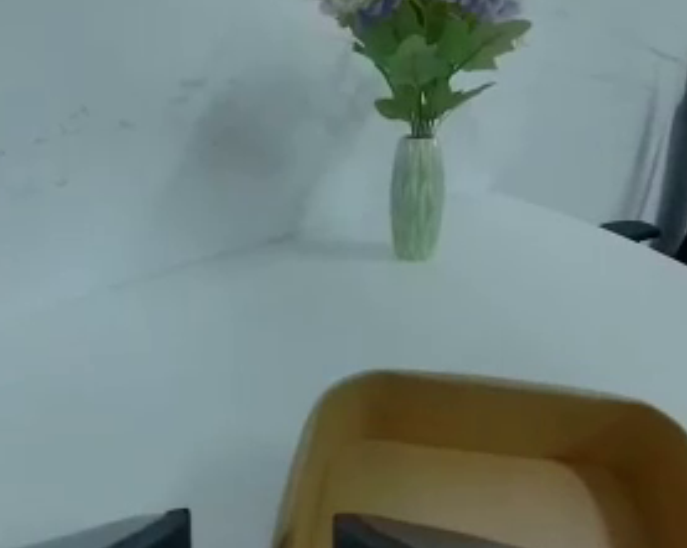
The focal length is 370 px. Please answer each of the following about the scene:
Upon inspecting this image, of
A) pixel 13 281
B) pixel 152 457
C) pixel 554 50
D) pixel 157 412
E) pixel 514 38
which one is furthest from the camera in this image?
pixel 554 50

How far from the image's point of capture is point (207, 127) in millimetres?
406

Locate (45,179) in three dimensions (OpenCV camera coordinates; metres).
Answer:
(-0.315, -0.117, 0.326)

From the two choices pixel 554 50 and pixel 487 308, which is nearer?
pixel 487 308

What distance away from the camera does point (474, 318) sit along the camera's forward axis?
0.333 metres

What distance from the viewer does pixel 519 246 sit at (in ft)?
1.533

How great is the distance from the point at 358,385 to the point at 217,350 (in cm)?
17.3

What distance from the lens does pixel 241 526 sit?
0.161 m

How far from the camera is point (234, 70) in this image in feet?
1.313

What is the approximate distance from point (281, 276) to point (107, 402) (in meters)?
0.227

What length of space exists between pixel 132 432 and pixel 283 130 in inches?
15.12

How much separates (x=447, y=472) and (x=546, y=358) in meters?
0.155

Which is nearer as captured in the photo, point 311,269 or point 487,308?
point 487,308

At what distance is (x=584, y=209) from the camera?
89.8 centimetres

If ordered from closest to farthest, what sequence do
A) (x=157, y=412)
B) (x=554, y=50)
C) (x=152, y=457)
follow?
1. (x=152, y=457)
2. (x=157, y=412)
3. (x=554, y=50)

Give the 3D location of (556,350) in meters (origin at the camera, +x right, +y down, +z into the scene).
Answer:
(0.173, 0.056, 0.291)

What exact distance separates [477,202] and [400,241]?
0.268 metres

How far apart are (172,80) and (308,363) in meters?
0.337

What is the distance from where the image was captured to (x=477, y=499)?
149 millimetres

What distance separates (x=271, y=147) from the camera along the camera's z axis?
456mm

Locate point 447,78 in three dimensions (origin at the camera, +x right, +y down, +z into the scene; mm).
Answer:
(96, -173, 327)

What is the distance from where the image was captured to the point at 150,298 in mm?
376
